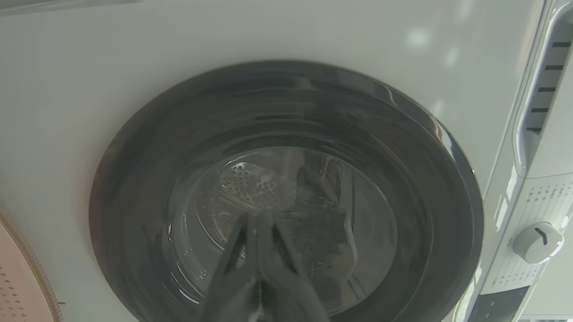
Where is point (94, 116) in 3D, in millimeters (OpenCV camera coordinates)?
(-228, -53, 410)

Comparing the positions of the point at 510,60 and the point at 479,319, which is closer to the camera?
the point at 510,60

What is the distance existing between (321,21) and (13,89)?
366 millimetres

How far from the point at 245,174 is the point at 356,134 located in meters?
0.162

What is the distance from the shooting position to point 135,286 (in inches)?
18.86

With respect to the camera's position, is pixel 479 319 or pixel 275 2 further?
pixel 479 319

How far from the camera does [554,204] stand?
0.437 m

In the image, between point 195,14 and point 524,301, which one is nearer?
point 195,14

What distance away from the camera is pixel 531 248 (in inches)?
17.70

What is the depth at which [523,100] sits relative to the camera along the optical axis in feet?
1.250

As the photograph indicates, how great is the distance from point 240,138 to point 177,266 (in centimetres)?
22.8

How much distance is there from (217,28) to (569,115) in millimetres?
381

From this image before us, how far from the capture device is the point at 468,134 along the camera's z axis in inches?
15.67

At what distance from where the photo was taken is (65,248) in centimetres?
51.5

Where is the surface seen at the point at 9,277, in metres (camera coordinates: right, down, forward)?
(-0.398, 0.166, 0.459)

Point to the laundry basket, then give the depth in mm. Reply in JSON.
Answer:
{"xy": [14, 281], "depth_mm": 462}

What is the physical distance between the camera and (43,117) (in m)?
0.416

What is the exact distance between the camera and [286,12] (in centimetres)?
35.3
